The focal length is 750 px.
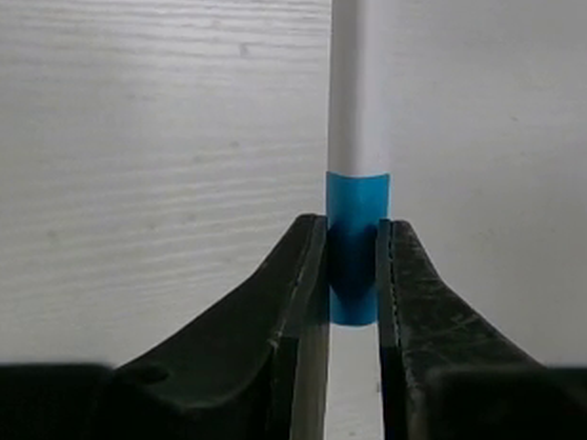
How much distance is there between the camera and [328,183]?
0.476 feet

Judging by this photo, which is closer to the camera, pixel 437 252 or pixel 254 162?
pixel 254 162

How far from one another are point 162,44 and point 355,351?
131 millimetres

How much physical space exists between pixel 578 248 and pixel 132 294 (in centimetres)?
20.0

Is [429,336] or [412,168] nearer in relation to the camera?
[429,336]

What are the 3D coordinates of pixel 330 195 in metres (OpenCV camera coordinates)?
(0.007, -0.005, 0.144)

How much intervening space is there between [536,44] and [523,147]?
48 millimetres

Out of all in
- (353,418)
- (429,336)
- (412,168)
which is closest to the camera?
(353,418)

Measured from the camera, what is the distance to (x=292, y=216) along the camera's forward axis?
27.2cm

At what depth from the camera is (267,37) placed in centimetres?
26.7

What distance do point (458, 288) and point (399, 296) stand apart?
0.211m

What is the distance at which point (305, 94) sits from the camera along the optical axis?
0.274 m

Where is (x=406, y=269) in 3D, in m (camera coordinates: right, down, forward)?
(0.017, 0.007, 0.111)

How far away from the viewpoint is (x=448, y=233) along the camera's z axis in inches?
11.85

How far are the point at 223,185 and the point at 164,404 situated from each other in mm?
219

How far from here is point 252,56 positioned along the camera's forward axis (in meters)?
0.265

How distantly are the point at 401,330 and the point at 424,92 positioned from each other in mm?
221

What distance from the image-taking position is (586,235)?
0.334 metres

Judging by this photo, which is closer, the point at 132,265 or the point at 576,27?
the point at 132,265

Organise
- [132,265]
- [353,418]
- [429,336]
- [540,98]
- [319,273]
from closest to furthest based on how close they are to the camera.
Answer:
[353,418], [429,336], [319,273], [132,265], [540,98]

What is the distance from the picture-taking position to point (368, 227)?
5.56 inches

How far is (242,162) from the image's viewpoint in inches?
10.41

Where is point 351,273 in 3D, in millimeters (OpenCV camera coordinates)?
(11, 10, 141)
